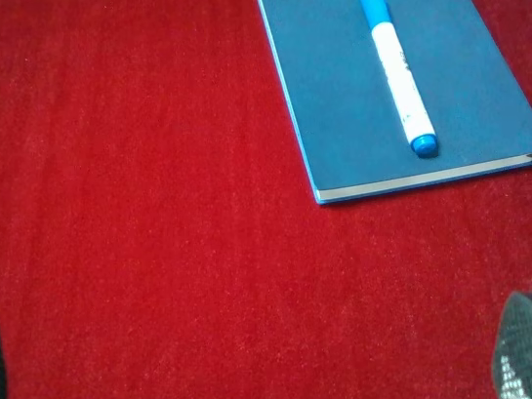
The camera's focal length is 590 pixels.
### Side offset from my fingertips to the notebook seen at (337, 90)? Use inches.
3.0in right

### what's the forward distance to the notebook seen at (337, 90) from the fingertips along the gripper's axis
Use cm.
roughly 30.8cm

